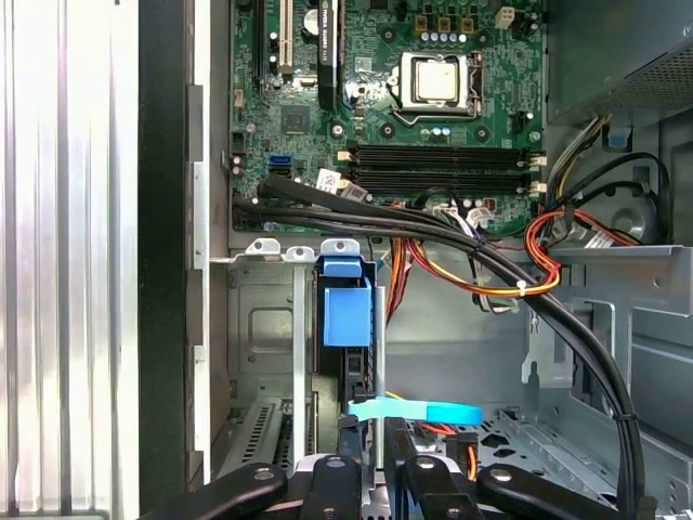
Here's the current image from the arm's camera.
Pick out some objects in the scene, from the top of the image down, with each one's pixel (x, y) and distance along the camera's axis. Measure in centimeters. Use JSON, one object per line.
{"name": "black RAM slot", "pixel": [257, 33], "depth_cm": 32.1}
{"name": "green computer motherboard", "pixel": [311, 80], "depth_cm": 32.8}
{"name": "silver CPU processor", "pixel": [422, 83], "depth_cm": 33.0}
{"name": "blue plastic latch", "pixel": [618, 138], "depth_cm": 35.5}
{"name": "black RAM slot", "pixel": [380, 156], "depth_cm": 32.7}
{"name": "black RAM slot", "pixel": [377, 182], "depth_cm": 32.9}
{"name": "black cable bundle", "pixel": [663, 200], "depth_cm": 34.8}
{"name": "black cable bundle", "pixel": [347, 217], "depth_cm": 26.2}
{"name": "blue plastic latch", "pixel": [338, 267], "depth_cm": 18.8}
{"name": "red and yellow wire", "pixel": [551, 268], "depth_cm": 28.2}
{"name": "blue plastic latch", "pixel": [348, 320], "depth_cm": 19.2}

